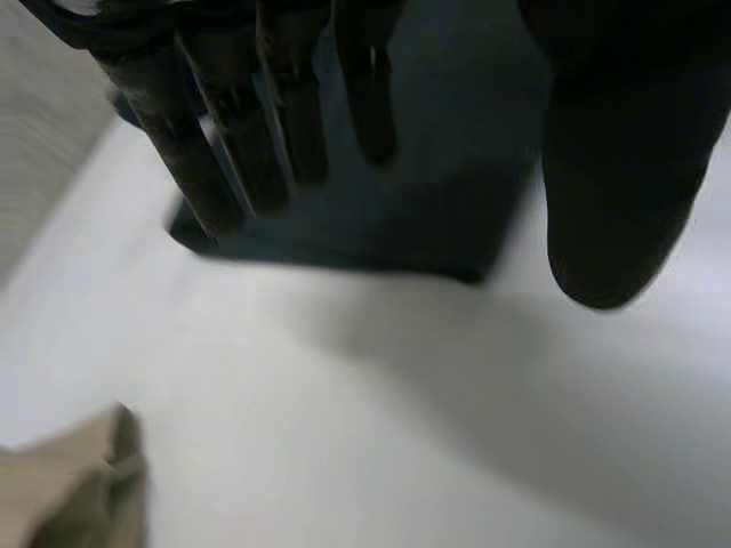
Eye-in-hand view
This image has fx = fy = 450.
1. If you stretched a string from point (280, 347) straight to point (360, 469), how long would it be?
approx 9.7 cm
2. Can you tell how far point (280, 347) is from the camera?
Approximately 29.3 cm.
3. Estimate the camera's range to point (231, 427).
About 28.4 cm.
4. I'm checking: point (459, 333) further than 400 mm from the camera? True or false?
false
